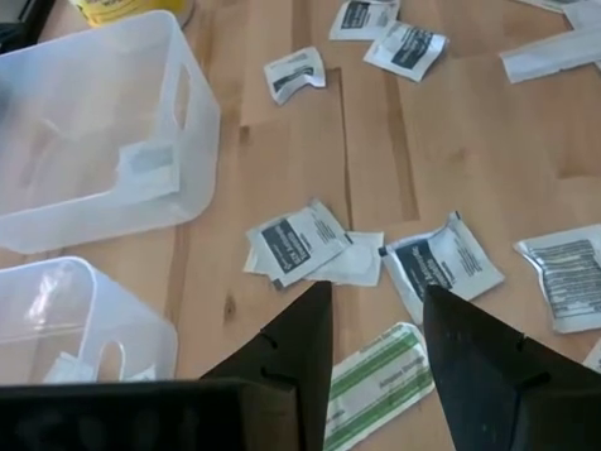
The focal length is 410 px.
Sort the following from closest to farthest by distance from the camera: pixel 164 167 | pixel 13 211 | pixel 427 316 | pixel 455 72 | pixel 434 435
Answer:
pixel 427 316, pixel 434 435, pixel 455 72, pixel 164 167, pixel 13 211

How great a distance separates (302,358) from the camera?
0.067 meters

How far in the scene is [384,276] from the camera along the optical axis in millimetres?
245

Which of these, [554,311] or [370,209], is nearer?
[554,311]

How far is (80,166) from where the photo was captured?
15.12 inches

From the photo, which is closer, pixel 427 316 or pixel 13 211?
pixel 427 316

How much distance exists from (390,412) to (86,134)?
36.2 cm

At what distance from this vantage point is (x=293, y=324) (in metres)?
0.081

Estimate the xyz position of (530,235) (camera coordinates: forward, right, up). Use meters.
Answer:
(0.227, 0.135, -0.006)

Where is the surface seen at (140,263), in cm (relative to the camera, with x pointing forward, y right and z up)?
(31.1, -11.5, -2.8)

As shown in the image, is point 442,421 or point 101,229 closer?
point 442,421

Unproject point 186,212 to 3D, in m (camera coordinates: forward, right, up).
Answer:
(0.305, -0.081, 0.009)

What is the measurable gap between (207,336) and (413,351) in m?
0.129

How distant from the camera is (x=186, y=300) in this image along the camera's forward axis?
0.929 ft

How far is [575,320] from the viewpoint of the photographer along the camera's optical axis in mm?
198

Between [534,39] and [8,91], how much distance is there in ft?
1.408

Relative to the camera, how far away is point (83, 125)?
40.7 centimetres

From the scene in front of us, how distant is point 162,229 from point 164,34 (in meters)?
0.147

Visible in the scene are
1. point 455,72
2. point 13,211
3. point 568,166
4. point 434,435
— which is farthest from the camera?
point 13,211

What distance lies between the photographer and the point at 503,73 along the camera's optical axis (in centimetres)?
28.7

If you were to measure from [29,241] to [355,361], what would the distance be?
0.865 ft

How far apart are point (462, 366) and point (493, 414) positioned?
13 millimetres

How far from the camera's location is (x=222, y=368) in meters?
0.066
